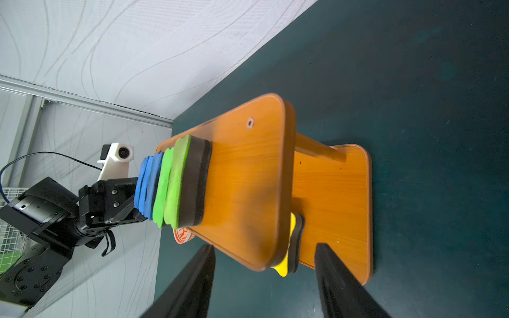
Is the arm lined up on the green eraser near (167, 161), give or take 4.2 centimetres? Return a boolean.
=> False
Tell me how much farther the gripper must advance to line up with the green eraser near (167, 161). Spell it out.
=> Eight centimetres
